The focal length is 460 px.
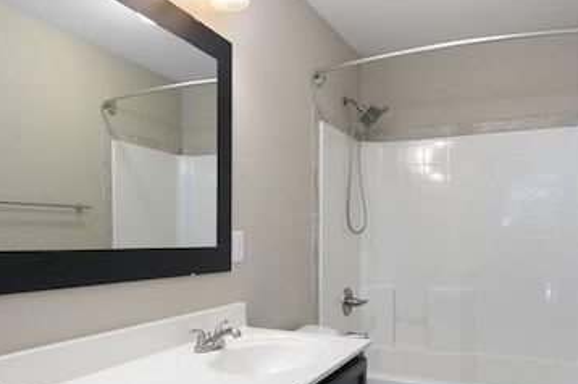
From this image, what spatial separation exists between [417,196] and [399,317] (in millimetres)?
837

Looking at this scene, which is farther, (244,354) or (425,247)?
(425,247)

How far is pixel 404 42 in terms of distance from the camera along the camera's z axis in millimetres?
3014

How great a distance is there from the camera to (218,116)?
1.76 m

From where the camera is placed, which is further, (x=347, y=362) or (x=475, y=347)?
(x=475, y=347)

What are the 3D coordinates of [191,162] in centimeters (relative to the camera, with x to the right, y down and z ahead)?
(-34, -10, 164)

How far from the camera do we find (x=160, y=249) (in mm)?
1471

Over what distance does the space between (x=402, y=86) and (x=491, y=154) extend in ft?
2.54

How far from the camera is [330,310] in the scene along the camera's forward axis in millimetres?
2582

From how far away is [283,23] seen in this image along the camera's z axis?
2285 mm

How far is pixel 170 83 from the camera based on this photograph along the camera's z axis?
5.14ft

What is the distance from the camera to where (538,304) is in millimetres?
2711

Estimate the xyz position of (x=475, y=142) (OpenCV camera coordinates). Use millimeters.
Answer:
(1209, -308, 2971)

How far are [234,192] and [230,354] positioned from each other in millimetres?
645

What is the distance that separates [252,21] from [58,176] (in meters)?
1.17

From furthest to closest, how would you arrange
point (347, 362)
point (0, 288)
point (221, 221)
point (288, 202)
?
point (288, 202), point (221, 221), point (347, 362), point (0, 288)

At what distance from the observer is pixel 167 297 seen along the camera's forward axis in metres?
1.49

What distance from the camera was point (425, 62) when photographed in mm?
3173

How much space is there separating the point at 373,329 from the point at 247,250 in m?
1.56

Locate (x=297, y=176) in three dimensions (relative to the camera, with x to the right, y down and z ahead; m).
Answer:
(0.05, -0.07, 2.34)

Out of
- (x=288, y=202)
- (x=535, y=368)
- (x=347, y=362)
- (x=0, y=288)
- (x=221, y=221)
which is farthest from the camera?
(x=535, y=368)

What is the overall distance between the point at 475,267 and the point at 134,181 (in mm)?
2303

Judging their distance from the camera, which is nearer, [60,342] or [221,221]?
[60,342]
